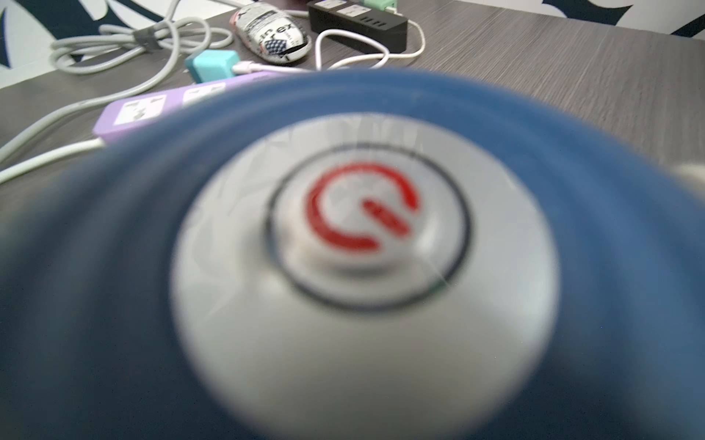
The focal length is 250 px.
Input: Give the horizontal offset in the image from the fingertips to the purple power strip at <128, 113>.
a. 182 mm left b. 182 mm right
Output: a. 182 mm left
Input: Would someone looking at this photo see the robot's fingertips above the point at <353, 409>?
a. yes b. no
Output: a. yes
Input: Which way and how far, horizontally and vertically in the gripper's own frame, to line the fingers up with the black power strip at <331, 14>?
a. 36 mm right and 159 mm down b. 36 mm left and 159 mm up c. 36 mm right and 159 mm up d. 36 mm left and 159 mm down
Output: b. 36 mm left and 159 mm up
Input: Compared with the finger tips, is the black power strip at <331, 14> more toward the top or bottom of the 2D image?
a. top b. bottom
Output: a. top
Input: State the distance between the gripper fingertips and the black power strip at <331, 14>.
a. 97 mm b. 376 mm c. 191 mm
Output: b. 376 mm
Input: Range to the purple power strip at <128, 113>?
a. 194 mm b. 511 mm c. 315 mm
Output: a. 194 mm
